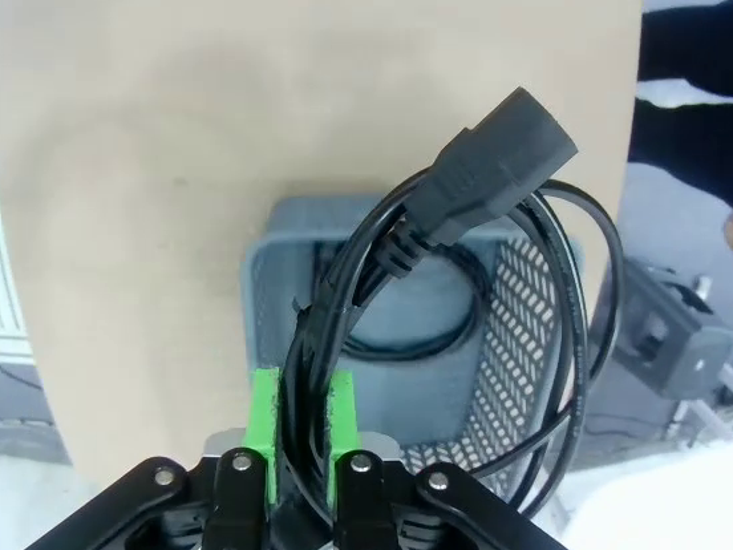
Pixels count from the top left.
the surface at 237,332 camera range:
43.7 centimeters
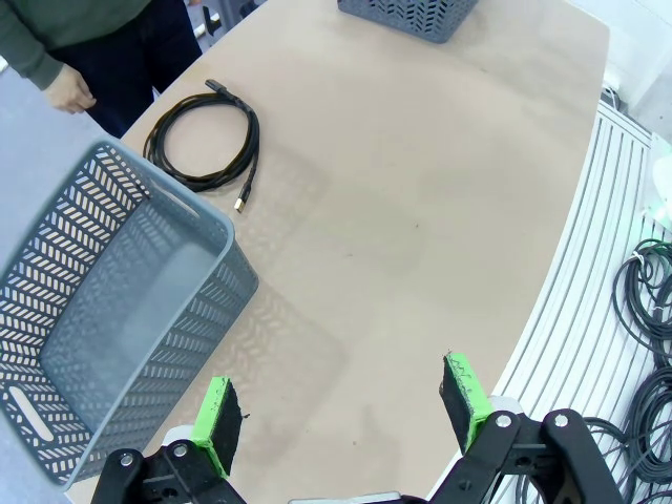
the surface at 291,40 camera range:
53.3 centimeters
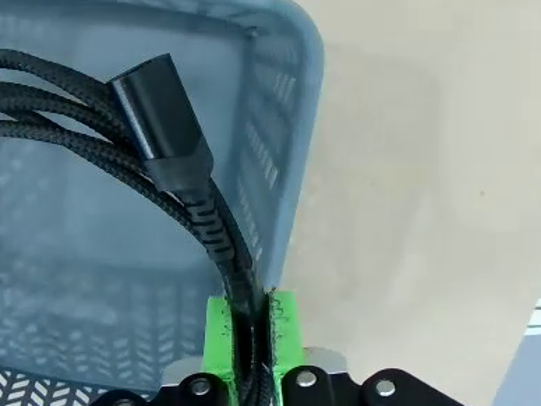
the surface at 494,366 camera range:
42.4 centimeters
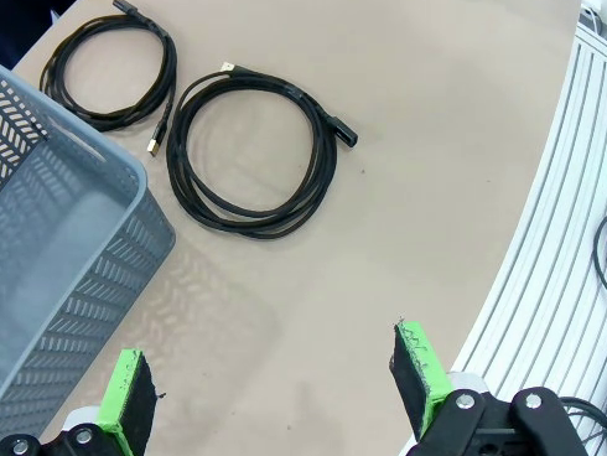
the surface at 14,15 camera range:
69.0 centimeters
